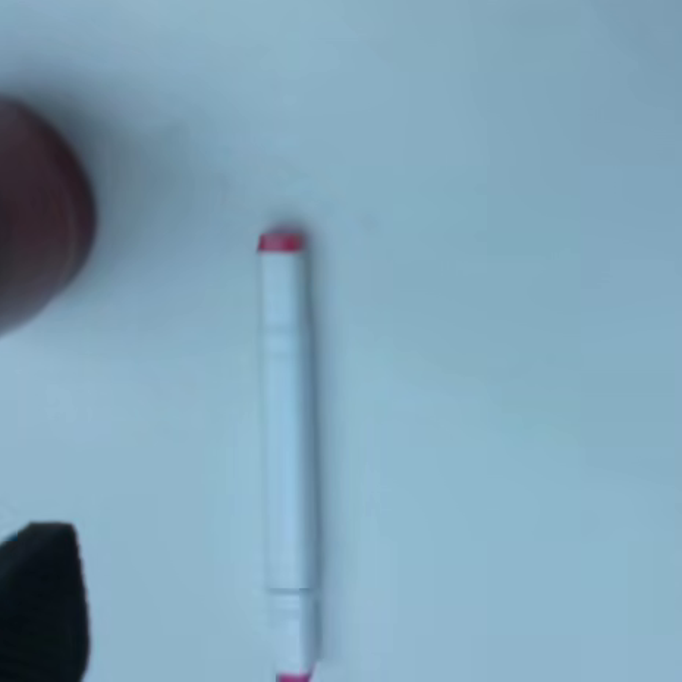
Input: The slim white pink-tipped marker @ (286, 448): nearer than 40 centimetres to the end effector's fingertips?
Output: Yes
